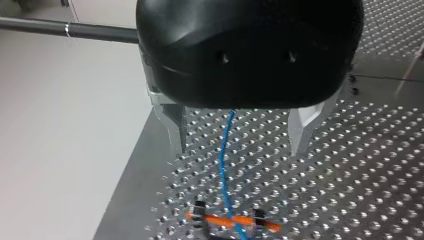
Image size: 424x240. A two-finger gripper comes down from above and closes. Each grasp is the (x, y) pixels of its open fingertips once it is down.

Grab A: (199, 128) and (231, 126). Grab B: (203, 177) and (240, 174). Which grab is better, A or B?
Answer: B

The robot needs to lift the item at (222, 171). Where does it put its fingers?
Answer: [[210, 171], [233, 171]]

